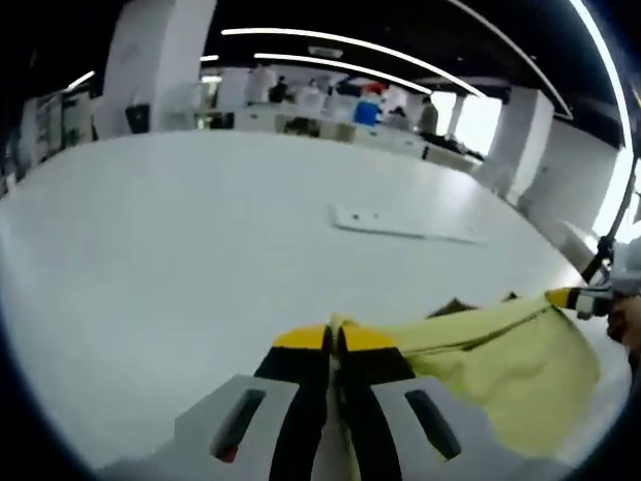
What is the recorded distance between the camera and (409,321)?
0.542 feet

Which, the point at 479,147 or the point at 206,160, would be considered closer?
the point at 206,160

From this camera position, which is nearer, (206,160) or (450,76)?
(206,160)

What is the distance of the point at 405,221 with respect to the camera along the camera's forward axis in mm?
312

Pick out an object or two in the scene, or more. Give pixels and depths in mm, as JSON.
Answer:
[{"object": "yellow garment", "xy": [499, 362], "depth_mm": 113}, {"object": "flat white strip", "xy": [400, 224], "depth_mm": 302}, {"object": "large white table", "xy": [179, 238], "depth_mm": 202}]

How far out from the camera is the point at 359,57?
14.184 feet

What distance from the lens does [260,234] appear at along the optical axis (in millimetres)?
232

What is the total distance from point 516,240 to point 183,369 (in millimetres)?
594

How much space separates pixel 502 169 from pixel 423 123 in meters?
2.564

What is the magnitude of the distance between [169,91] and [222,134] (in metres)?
2.049

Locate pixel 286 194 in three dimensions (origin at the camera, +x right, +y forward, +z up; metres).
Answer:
(-0.050, 0.321, 0.067)

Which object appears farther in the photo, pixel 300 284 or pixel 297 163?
pixel 297 163

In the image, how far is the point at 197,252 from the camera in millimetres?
191

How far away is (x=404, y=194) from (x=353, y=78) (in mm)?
6388

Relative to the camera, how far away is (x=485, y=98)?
10.608 feet

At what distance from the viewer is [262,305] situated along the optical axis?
0.159 meters

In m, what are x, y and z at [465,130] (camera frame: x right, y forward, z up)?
(3.523, 4.012, 2.665)

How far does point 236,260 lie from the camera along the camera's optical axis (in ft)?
0.639
